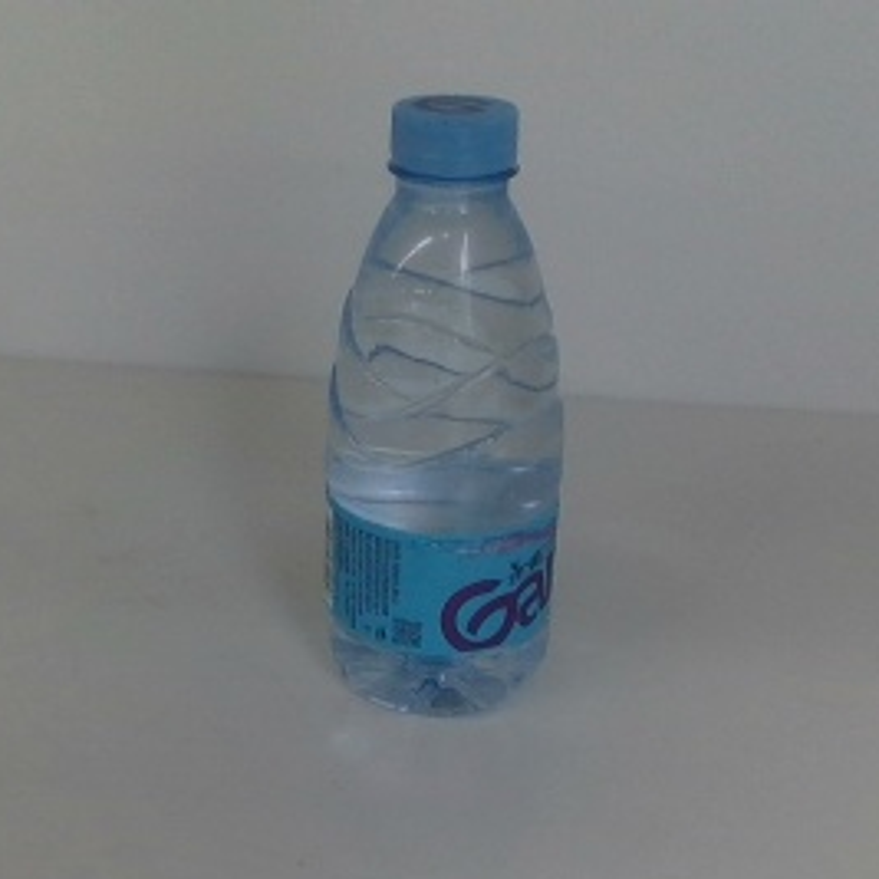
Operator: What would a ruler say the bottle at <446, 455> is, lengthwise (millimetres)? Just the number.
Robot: 165
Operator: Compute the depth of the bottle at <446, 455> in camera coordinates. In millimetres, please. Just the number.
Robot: 383
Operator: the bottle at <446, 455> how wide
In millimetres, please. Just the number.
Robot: 61
